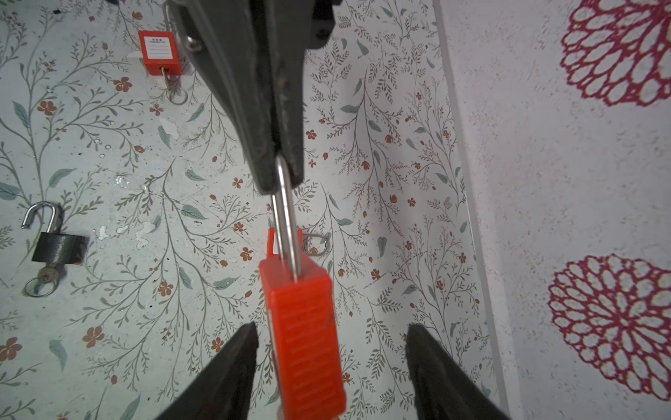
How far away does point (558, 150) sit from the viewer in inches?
15.13

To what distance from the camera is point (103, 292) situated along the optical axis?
25.9 cm

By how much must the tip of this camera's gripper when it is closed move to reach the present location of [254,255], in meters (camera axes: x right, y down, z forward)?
(-0.106, 0.016, 0.226)

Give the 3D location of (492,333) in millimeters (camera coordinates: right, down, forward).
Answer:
(306, 233, 451)

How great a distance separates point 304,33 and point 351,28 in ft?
1.523

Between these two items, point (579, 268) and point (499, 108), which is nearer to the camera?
point (579, 268)

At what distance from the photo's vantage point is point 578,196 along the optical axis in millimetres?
365

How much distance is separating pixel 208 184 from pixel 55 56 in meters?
0.218

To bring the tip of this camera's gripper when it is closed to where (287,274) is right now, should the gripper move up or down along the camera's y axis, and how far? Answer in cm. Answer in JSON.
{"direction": "up", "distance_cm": 2.9}

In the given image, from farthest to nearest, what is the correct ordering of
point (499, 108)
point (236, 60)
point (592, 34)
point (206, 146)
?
point (499, 108) > point (592, 34) > point (206, 146) > point (236, 60)

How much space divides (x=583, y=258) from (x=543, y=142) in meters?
0.183

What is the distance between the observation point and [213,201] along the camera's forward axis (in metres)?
0.314

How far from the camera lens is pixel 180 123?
31.6 cm

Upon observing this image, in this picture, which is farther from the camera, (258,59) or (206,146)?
(206,146)

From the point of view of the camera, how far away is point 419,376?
0.083 meters

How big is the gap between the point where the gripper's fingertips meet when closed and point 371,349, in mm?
313

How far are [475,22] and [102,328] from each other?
0.784m

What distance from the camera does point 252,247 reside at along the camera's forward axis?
0.321 metres

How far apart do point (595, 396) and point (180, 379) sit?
58.2 centimetres

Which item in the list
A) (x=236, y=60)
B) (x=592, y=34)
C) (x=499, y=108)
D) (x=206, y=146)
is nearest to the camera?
(x=236, y=60)

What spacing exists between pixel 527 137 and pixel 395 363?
1.423 ft

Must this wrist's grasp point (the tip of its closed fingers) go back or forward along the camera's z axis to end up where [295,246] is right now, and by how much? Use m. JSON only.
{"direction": "back", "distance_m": 0.017}

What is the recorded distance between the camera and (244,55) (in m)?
0.065

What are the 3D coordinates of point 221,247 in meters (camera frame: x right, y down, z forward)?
(-0.146, 0.054, 0.308)

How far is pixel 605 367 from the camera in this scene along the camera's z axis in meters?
0.343

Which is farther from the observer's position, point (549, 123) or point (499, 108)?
point (499, 108)

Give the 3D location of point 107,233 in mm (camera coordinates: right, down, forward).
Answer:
(-258, 32, 269)
